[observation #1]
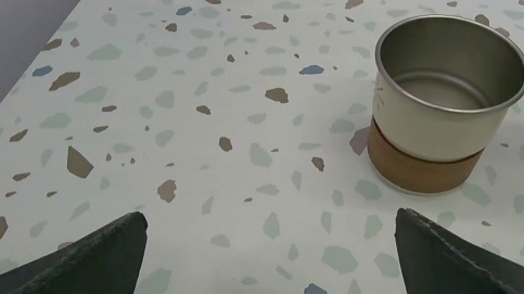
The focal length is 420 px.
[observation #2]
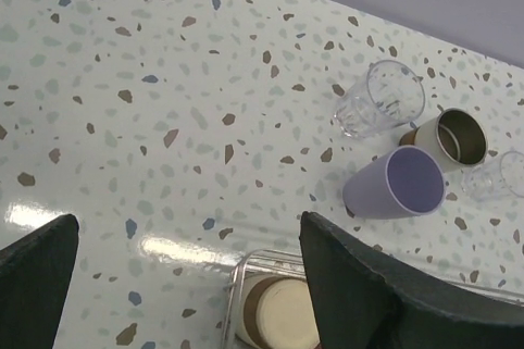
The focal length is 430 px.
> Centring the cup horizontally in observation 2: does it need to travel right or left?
left
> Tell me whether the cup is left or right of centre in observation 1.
right
